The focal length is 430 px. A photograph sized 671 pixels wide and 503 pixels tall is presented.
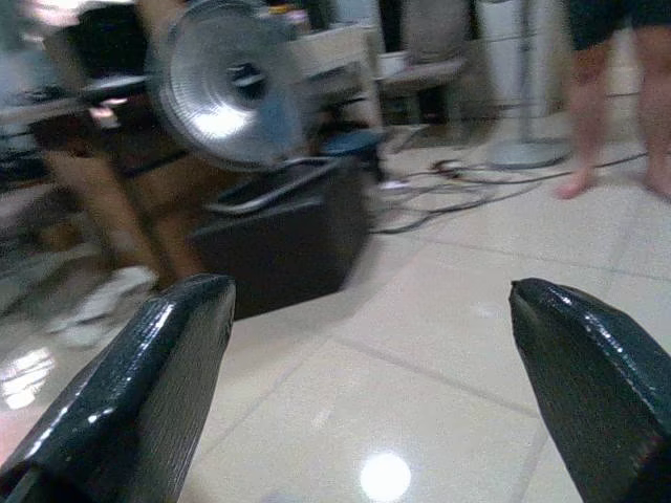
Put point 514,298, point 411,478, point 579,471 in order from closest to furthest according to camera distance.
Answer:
point 579,471 < point 514,298 < point 411,478

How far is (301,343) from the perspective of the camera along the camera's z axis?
3.503 feet

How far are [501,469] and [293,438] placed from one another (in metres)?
0.39

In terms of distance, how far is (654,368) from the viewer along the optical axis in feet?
0.21

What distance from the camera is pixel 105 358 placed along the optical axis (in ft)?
0.22

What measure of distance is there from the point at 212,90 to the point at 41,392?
89.5 cm

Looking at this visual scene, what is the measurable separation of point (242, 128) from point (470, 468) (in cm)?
91.2

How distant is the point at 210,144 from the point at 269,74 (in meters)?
0.25

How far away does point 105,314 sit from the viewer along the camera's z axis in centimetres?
123.6

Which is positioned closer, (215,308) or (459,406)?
(215,308)

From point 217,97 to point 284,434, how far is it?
2.638 feet

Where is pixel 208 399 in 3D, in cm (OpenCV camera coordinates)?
(-2.8, 3.1, 8.8)

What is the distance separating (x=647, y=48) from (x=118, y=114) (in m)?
1.42

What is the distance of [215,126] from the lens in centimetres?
106.2

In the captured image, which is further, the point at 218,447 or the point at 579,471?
the point at 218,447

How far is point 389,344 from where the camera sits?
1.01 meters

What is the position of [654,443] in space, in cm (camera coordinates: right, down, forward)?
(4.4, 2.7, 6.0)

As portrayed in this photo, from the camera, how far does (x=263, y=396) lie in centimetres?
95.3

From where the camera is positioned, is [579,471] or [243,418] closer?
[579,471]

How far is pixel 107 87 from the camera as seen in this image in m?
1.01

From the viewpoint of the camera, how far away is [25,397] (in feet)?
3.61

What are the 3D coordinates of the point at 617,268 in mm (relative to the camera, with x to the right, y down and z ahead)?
(692, 41, 1069)

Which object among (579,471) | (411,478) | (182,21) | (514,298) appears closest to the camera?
(579,471)
